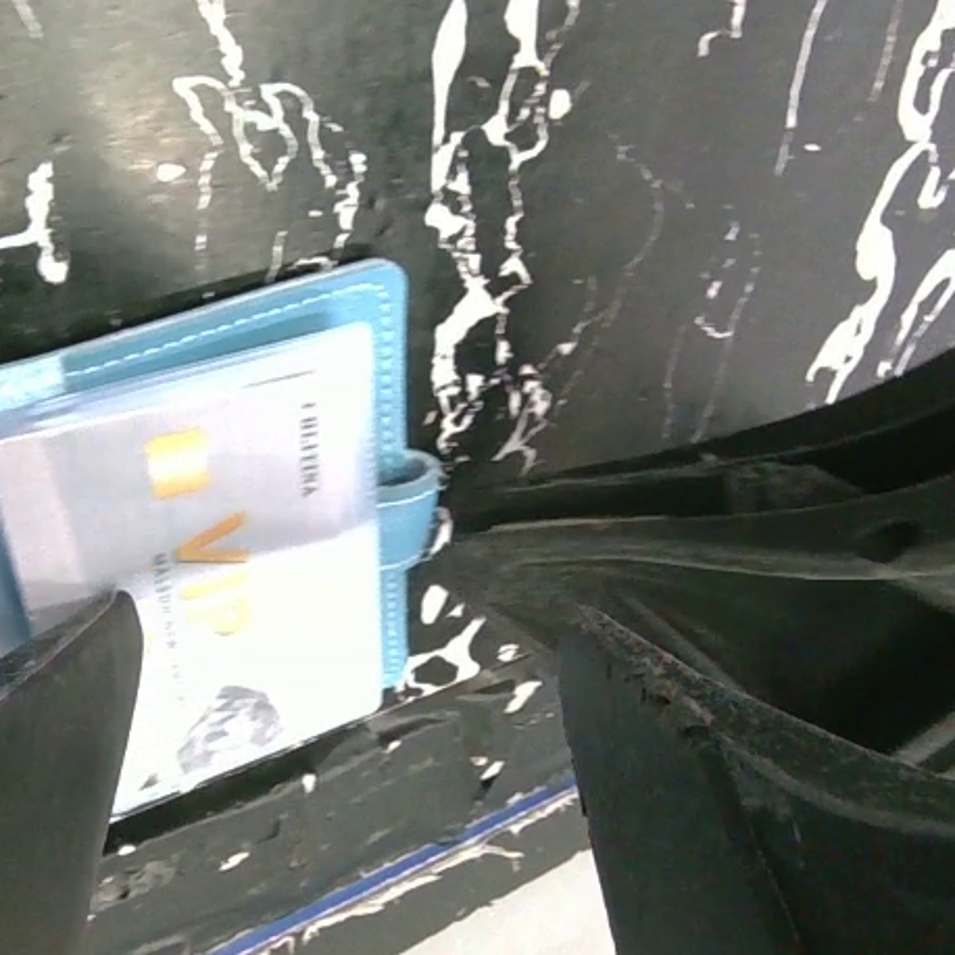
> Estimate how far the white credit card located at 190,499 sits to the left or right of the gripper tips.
My estimate is 2.4 centimetres to the left.
